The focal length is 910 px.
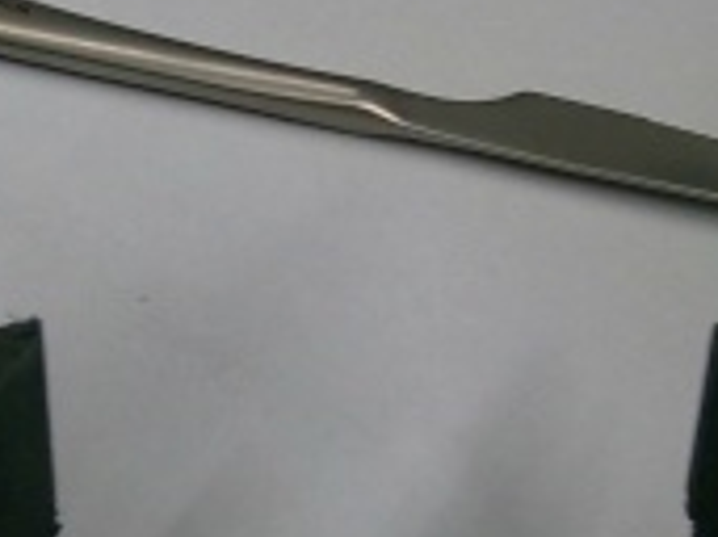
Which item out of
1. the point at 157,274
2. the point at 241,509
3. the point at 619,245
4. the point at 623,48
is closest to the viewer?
the point at 241,509

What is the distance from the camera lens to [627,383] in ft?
0.515

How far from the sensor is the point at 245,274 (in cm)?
15.5

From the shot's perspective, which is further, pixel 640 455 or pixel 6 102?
pixel 6 102

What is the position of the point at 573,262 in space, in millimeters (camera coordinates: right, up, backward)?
(39, 1, -172)

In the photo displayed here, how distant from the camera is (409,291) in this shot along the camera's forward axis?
0.526 feet

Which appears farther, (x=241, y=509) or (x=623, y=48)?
(x=623, y=48)

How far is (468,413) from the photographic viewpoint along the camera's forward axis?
14.7 centimetres

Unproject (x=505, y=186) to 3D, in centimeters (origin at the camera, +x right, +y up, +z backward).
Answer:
(2.8, 1.6, -18.1)

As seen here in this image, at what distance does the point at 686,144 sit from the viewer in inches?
7.46

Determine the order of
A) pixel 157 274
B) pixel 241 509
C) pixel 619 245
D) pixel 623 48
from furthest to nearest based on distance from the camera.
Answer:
pixel 623 48
pixel 619 245
pixel 157 274
pixel 241 509

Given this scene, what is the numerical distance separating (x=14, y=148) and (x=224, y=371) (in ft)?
0.196

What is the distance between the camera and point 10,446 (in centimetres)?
7.9

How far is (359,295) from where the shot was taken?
15.8 cm

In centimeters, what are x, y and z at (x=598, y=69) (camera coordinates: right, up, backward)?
(5.3, 4.4, -21.1)

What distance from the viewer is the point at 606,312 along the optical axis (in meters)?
0.166

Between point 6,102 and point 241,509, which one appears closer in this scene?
point 241,509

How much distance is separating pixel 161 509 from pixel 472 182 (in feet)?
0.291

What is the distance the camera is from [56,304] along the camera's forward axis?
14.4 cm

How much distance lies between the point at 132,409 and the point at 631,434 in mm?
81

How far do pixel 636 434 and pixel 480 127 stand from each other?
6.7 centimetres

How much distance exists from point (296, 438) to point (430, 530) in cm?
2.4

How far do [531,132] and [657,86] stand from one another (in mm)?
44
